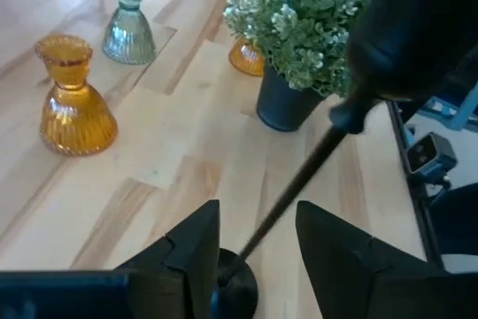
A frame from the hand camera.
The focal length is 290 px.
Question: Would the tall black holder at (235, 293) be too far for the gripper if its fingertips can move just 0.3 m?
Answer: no

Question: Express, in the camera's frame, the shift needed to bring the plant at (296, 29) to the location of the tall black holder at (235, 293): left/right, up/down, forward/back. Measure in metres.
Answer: left by 0.049; down by 0.206; back by 0.009

